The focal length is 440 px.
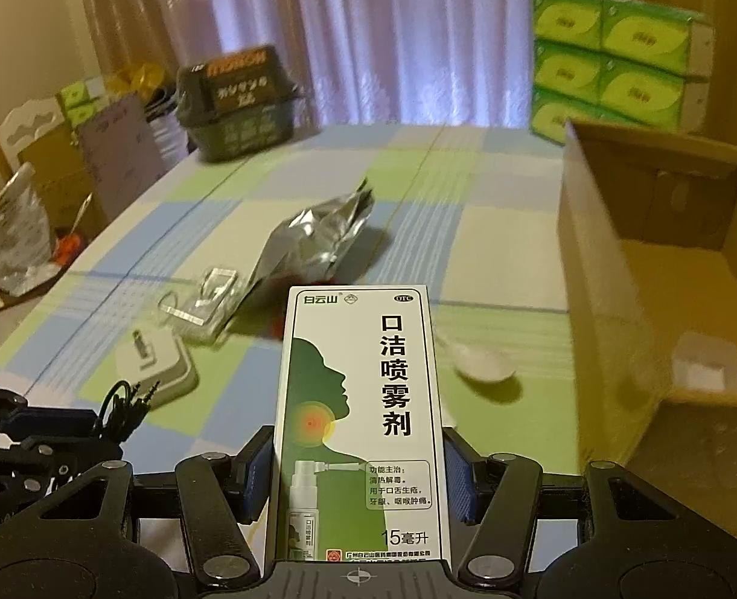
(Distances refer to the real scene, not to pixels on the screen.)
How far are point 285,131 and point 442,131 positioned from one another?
0.857 ft

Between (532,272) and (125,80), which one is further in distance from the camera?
(125,80)

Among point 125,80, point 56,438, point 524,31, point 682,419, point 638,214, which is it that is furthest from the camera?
point 125,80

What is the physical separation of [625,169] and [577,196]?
0.119 metres

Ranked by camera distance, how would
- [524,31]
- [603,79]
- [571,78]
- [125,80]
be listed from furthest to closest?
1. [125,80]
2. [524,31]
3. [571,78]
4. [603,79]

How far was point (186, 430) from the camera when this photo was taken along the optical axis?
0.303 meters

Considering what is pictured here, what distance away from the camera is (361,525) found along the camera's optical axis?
0.111 meters

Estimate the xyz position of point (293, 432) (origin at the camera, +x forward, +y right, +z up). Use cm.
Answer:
(12.9, -2.2, -3.9)

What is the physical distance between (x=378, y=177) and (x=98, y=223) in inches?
38.27

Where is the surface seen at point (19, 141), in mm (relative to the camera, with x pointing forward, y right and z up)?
(1099, -1144, 549)

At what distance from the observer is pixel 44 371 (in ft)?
1.203

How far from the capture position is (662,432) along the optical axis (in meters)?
0.144

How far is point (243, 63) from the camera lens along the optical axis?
2.011ft

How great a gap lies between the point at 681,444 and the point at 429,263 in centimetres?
30.8

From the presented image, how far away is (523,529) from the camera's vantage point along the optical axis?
0.064m

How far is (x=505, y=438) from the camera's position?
274 mm

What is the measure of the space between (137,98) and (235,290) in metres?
1.262

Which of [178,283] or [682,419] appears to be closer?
[682,419]

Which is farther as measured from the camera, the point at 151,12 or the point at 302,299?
the point at 151,12

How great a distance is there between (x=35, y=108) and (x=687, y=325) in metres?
1.797

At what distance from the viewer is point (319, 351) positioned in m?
0.148

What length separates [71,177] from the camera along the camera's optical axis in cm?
104.7

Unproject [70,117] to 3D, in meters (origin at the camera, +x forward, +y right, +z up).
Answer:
(1.227, -1.020, 0.652)
